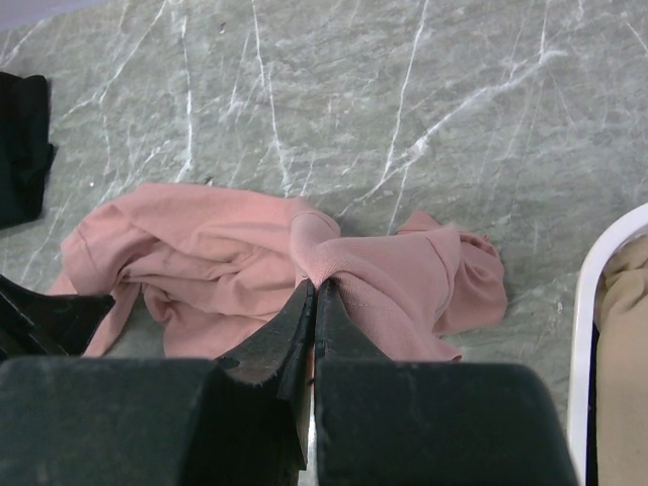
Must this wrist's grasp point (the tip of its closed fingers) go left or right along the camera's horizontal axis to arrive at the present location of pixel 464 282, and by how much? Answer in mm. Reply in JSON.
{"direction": "right", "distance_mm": 110}

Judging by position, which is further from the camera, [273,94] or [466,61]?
[273,94]

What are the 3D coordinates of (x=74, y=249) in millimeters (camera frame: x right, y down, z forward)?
(-280, 9, 428)

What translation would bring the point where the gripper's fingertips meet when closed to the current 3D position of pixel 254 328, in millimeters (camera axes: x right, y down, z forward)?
(-70, 66, 237)

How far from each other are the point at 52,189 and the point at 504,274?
557 millimetres

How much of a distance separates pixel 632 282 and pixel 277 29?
0.424 metres

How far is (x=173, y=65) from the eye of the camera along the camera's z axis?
1.624 ft

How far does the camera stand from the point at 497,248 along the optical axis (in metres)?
0.341

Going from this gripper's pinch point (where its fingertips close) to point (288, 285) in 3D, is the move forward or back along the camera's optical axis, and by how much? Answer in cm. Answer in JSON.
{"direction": "forward", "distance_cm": 21.6}

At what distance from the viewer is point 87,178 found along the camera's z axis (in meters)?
0.504

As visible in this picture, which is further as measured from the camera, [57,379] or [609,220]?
[609,220]

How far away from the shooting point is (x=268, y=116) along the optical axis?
43.7 centimetres

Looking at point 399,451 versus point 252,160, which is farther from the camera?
point 252,160

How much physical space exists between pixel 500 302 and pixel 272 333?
27.0 centimetres

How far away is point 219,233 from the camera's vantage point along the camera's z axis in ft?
1.294

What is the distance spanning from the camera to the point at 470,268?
31.9cm

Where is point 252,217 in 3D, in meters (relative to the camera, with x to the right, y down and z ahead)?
(-0.080, -0.024, 0.399)

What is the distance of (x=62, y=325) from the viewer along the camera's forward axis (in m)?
0.343

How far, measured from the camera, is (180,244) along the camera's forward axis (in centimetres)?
41.2

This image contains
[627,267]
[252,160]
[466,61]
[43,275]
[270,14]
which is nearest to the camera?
[627,267]

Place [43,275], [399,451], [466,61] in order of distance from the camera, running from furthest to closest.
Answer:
[43,275]
[466,61]
[399,451]

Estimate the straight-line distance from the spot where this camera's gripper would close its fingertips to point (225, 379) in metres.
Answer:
0.110

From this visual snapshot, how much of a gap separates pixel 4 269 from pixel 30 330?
0.288 metres

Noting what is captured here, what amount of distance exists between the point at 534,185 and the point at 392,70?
18.0cm

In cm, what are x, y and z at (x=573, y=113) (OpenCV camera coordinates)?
(21.0, -11.1, 34.3)

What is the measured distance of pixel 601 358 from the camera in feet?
0.803

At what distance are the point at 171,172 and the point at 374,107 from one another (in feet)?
0.804
